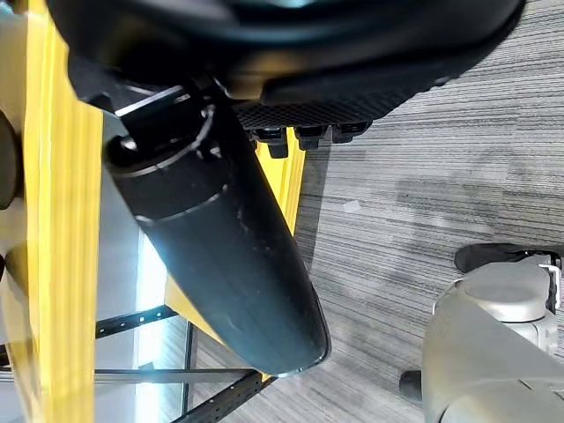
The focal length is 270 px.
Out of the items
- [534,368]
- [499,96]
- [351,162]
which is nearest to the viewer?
[534,368]

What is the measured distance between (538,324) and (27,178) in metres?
0.568

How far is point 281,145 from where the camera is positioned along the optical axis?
0.134 metres

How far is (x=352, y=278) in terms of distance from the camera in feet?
2.410

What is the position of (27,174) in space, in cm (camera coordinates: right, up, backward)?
(-29.4, 5.1, -30.7)

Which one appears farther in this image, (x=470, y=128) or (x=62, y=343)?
(x=470, y=128)

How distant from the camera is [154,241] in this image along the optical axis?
0.211 feet

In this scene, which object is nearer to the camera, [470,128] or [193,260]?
[193,260]

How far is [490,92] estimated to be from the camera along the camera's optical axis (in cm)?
55.3

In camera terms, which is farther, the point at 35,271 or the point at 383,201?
the point at 383,201

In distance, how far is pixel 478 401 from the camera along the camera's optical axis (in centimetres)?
16.8

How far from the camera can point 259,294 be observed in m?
0.074

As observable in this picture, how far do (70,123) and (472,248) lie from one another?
0.701 m

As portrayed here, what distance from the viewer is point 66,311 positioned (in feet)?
0.981

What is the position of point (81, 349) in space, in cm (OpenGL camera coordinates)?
(-23.6, -15.3, -31.3)

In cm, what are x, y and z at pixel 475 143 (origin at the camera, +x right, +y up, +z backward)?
(41.2, 16.2, -56.7)

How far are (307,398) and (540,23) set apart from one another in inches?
42.14

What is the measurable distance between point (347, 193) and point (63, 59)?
0.639 metres

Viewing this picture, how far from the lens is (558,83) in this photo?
486mm

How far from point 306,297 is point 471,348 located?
0.696 feet

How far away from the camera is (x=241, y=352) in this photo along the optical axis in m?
0.085

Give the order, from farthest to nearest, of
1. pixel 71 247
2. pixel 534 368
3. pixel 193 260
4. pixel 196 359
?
pixel 196 359, pixel 71 247, pixel 534 368, pixel 193 260

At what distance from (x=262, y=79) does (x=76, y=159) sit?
12.47 inches
